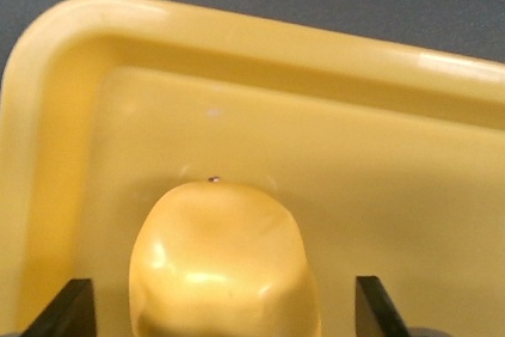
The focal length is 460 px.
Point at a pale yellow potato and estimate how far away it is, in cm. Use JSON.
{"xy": [225, 301], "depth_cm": 14.6}
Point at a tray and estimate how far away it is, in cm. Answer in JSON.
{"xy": [228, 35], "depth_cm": 17.1}
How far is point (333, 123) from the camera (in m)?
0.195
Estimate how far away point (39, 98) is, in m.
0.164
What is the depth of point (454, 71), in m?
0.179
